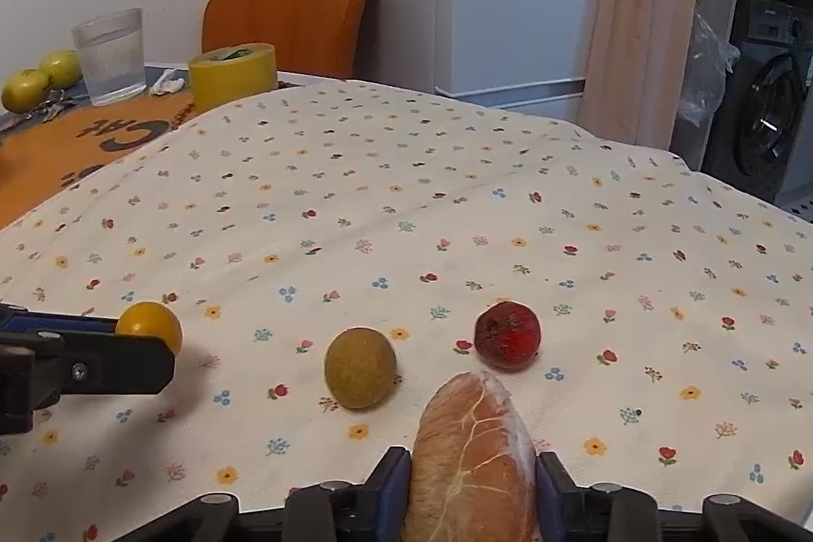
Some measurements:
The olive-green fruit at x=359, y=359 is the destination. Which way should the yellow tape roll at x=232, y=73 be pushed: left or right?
Right

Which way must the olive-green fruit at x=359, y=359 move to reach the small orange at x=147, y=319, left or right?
Left

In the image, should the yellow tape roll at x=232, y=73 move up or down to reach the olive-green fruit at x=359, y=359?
Down

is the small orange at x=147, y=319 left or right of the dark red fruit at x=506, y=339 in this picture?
Left

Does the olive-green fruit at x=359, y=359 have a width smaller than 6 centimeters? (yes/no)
Yes

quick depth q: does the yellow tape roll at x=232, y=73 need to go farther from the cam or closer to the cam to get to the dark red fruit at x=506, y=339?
Closer

